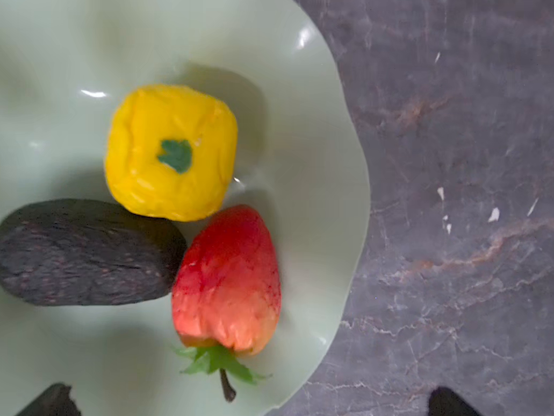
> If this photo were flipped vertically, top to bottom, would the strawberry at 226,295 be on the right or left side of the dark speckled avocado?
right
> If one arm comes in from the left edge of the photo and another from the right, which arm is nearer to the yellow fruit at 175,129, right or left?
left
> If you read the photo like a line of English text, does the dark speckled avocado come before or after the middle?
before
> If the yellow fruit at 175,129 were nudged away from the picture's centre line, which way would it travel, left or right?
left
